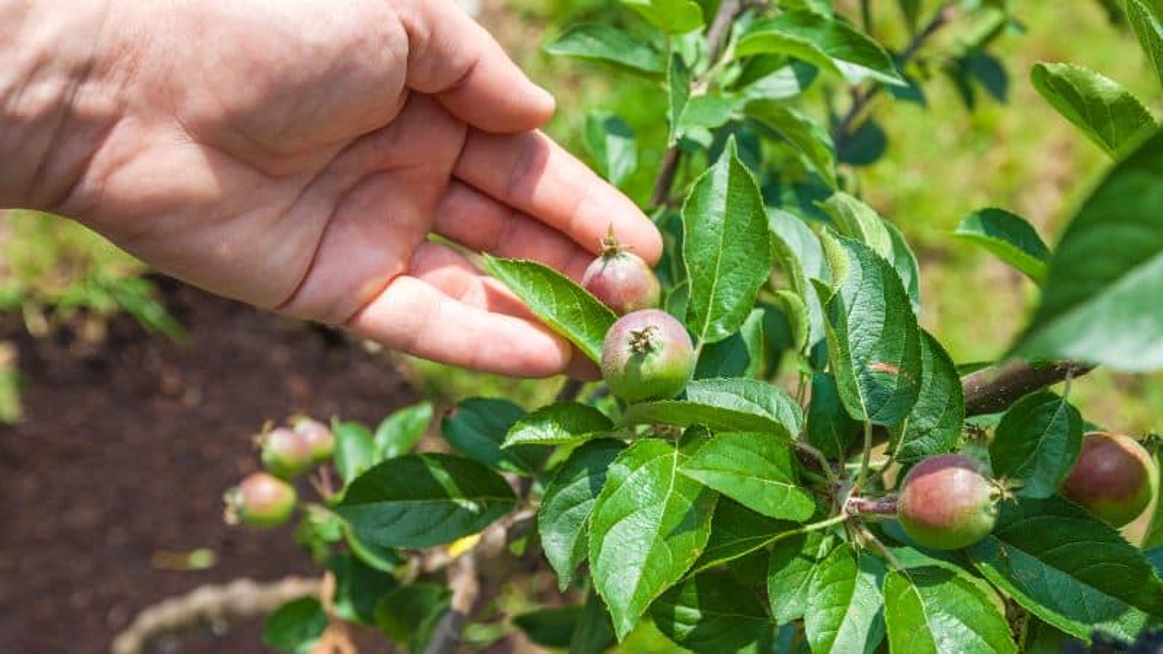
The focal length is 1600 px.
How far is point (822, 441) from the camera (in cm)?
57.2
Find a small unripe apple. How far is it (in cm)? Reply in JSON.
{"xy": [947, 502], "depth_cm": 49.9}
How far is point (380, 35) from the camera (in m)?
0.649
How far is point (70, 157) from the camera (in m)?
0.681
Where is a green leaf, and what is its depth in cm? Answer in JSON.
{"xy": [724, 247], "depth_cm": 59.0}
